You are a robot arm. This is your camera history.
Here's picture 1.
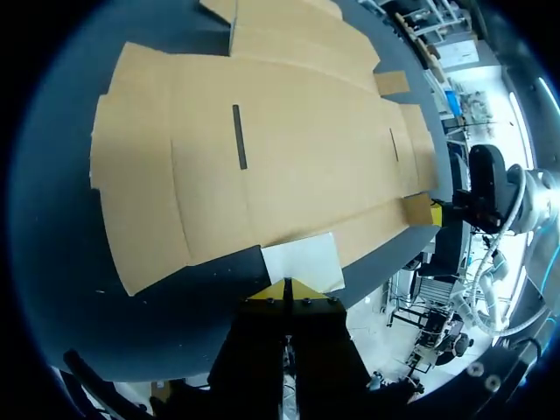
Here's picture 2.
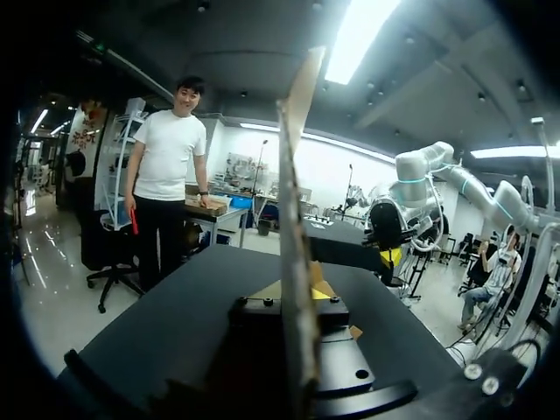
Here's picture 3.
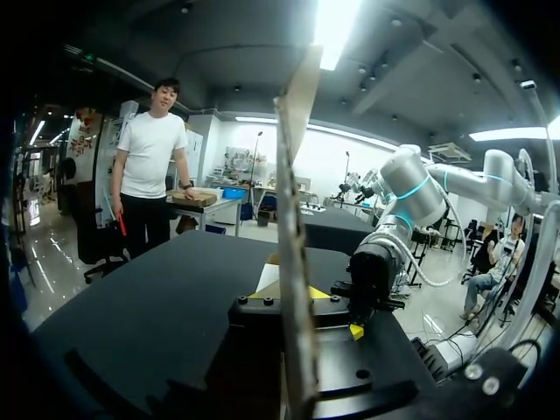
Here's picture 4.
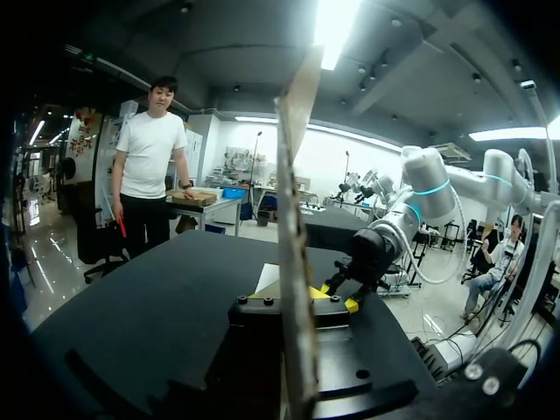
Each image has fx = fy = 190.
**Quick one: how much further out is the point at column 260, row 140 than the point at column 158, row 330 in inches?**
169.6 inches

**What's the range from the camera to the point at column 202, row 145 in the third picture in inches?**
151.3 inches

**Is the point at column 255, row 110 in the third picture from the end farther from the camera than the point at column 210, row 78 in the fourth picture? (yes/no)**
yes

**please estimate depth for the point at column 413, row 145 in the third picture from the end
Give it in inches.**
164.0 inches

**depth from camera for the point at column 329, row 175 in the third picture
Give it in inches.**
185.8 inches

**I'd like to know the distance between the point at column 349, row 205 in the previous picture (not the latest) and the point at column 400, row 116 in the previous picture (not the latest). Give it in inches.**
113.6 inches

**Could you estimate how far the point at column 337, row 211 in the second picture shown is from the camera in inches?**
160.7 inches

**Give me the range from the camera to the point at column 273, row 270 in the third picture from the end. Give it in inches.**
23.6 inches

